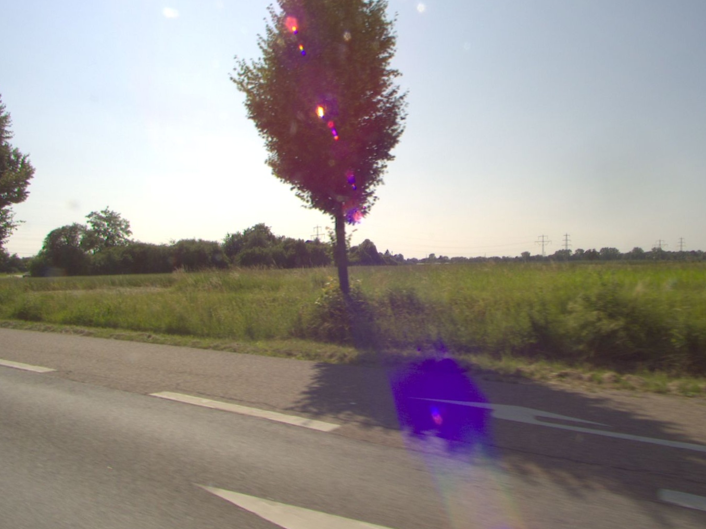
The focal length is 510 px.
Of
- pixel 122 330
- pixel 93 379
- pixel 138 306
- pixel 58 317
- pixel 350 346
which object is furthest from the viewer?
pixel 58 317

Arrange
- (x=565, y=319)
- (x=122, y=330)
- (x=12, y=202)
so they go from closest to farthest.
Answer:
(x=565, y=319) < (x=122, y=330) < (x=12, y=202)

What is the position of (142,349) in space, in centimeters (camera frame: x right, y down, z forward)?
(-456, 179, 1146)

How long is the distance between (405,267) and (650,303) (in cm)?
1293

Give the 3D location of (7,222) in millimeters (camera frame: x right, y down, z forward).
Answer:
(-16423, -1902, 25696)

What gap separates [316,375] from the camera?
8.15m

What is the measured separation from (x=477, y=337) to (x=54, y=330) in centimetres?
1247

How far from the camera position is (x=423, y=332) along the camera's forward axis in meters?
11.2

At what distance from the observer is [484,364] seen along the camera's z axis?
29.3 feet

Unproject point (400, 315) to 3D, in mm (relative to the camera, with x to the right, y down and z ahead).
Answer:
(1163, 1178, 12224)

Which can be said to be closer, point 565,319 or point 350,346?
point 565,319

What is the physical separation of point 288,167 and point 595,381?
8182 mm

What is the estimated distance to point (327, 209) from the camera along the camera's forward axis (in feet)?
42.4

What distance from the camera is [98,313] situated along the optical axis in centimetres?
1783

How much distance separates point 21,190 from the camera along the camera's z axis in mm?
23540

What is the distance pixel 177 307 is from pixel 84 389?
8.83 m

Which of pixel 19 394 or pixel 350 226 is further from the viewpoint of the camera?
pixel 350 226

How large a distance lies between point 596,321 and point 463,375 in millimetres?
3060

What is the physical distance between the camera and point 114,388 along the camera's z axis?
737 cm

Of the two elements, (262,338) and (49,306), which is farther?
(49,306)

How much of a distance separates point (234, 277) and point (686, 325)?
18.6 m

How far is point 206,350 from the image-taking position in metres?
11.2

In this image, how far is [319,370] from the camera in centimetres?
861
